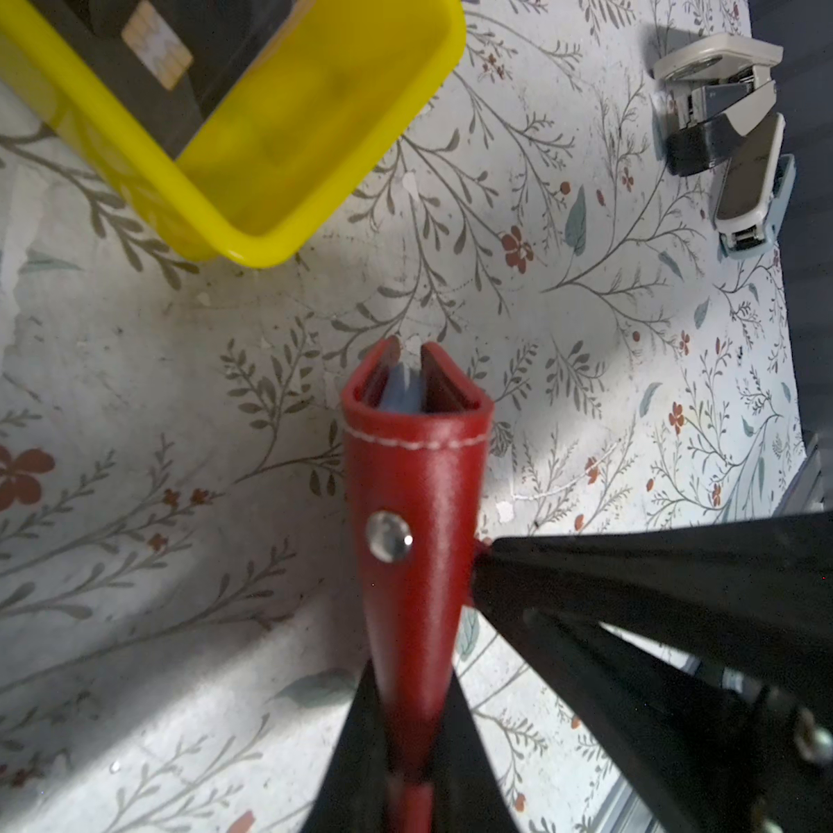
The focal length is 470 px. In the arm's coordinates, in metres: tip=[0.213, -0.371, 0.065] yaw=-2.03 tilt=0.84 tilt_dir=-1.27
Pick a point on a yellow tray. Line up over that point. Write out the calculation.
Yellow tray: at (331, 182)
Spot straight below the gripper: (299, 618)
Error right in the image ≈ -0.016 m, after correcting for the viewing angle (in raw pixels, the point is right of the landing spot)
Error up in the image ≈ 0.095 m
Image right, in the arm's axes = (cos(yaw), sin(yaw)) = (cos(-2.03), sin(-2.03)) = (-0.443, -0.896)
Image up, in the arm's axes = (-sin(yaw), cos(yaw)) = (0.896, -0.443)
Move = error right × image right + error up × image up = -0.016 × (-0.443, -0.896) + 0.095 × (0.896, -0.443) = (0.092, -0.028) m
New position = tip + move = (0.213, -0.371) + (0.092, -0.028) = (0.305, -0.399) m
Length of the move = √(0.092² + (-0.028)²) = 0.096 m
Lined up to begin with (within 0.02 m)? 0.096 ≥ 0.02, so no
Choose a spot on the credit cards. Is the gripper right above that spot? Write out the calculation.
Credit cards: at (164, 50)
Spot straight below the gripper: (299, 618)
Error right in the image ≈ -0.044 m
Error up in the image ≈ 0.114 m
Image right, in the arm's axes = (cos(yaw), sin(yaw)) = (cos(-2.03), sin(-2.03)) = (-0.443, -0.896)
Image up, in the arm's axes = (-sin(yaw), cos(yaw)) = (0.896, -0.443)
Move = error right × image right + error up × image up = -0.044 × (-0.443, -0.896) + 0.114 × (0.896, -0.443) = (0.122, -0.011) m
New position = tip + move = (0.213, -0.371) + (0.122, -0.011) = (0.335, -0.382) m
Length of the move = √(0.122² + (-0.011)²) = 0.122 m
Lined up (within 0.02 m)? 0.122 ≥ 0.02, so no
